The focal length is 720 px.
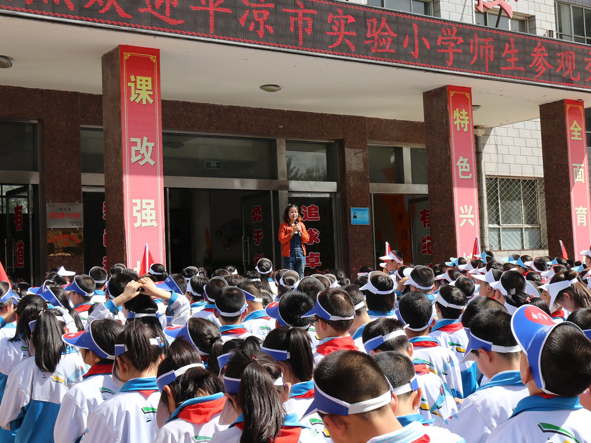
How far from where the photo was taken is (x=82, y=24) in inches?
356

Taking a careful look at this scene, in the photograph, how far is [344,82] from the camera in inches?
496

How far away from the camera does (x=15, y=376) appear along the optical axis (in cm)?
435

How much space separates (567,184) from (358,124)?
4502mm

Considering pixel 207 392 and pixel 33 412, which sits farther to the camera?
pixel 33 412

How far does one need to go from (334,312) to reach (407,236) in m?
13.2

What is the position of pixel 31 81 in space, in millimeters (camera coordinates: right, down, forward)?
(-4279, -2280, 11821)

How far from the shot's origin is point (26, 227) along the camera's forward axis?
41.1 ft

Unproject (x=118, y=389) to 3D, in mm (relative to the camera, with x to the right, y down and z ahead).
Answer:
(-897, 850, 3690)

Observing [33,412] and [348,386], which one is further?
[33,412]

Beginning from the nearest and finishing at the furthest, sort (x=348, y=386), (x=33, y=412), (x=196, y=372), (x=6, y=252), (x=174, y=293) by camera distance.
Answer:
(x=348, y=386) → (x=196, y=372) → (x=33, y=412) → (x=174, y=293) → (x=6, y=252)

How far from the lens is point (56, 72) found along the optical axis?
11319mm

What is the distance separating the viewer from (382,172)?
1628 cm

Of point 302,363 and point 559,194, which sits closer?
point 302,363

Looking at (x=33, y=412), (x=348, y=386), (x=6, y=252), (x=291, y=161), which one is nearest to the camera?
(x=348, y=386)

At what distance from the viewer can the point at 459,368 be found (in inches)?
178

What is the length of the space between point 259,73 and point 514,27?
27.6ft

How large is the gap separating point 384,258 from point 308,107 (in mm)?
5479

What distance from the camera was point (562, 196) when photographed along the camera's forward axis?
14640 mm

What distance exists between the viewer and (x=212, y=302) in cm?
614

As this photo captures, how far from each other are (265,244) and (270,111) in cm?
275

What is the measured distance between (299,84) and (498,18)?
4433 mm

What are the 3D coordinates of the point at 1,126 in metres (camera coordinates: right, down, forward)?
(-4.96, -1.60, 12.32)
